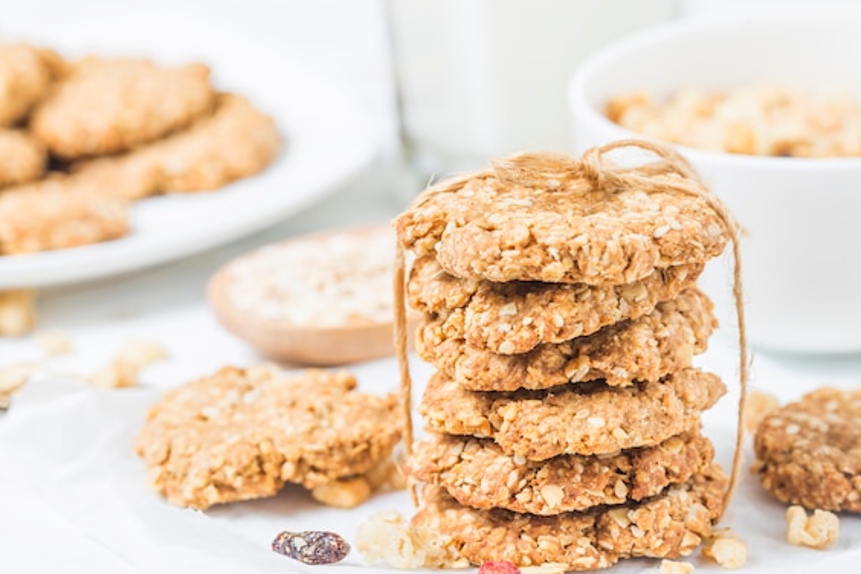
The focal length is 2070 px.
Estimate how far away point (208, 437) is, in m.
0.522
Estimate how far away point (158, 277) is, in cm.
68.9
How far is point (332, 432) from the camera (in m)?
0.522
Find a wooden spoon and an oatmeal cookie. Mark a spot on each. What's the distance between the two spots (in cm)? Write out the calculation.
Wooden spoon: pixel (316, 332), depth ≈ 59.1 cm
Oatmeal cookie: pixel (564, 222), depth ≈ 45.6 cm
Difference in the image plane ≈ 7.0 cm
Depth difference = 59.1 - 45.6 = 13.5 cm
Total distance = sqrt(difference in the image plane^2 + depth difference^2) = sqrt(7.0^2 + 13.5^2) = 15.2 cm
